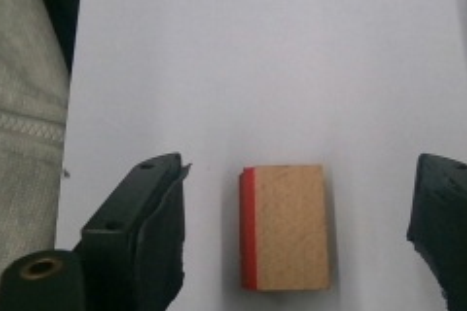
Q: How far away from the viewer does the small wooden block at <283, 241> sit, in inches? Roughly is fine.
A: 5
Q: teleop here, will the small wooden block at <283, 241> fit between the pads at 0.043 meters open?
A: Yes.
